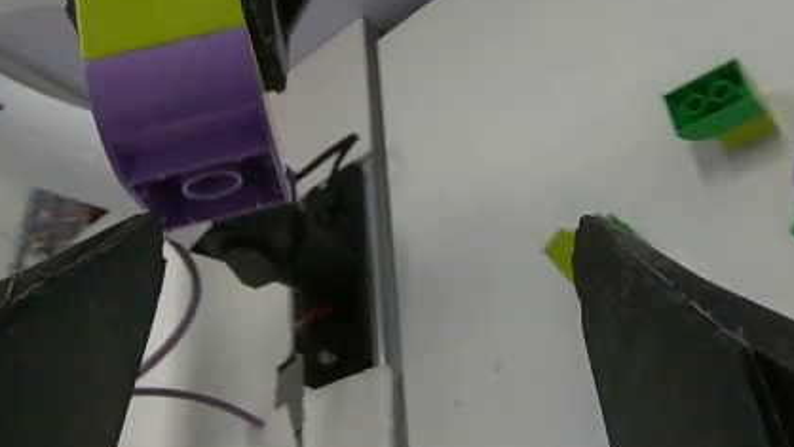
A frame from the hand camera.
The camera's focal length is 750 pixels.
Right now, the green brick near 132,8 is 0.06 m from the gripper tips.
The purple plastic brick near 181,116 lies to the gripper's left.
